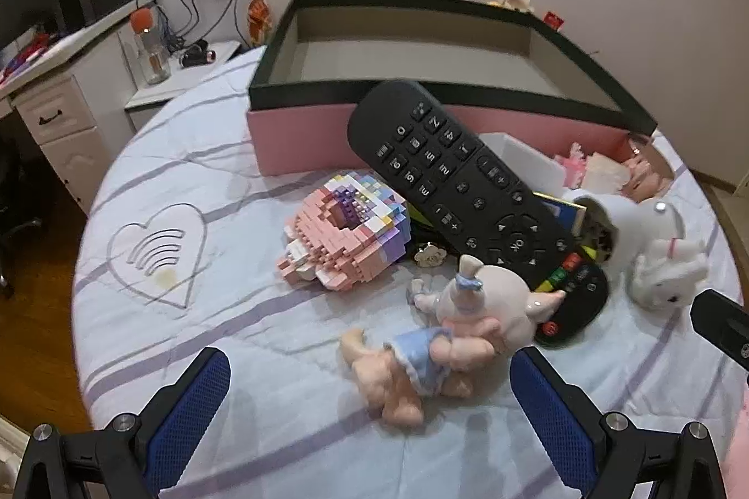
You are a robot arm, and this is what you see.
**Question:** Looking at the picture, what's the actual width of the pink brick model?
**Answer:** 2.4 inches

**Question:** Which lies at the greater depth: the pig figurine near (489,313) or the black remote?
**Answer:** The black remote

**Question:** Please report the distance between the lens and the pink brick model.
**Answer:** 5.5 inches

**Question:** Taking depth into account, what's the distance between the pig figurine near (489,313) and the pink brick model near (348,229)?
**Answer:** 2.6 inches

